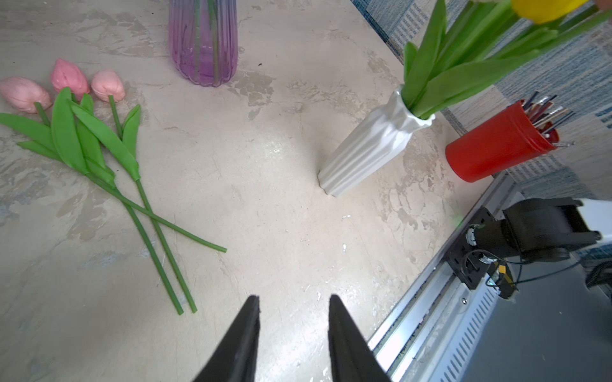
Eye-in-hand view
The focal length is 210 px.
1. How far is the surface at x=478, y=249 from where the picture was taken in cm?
40.9
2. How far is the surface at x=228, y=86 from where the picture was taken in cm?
38.7
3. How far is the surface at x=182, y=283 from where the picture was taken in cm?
24.6
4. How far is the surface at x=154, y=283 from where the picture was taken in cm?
24.0
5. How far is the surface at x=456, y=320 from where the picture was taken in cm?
35.6
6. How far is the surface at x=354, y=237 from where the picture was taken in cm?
35.2
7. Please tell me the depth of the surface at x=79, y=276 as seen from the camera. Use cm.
22.1
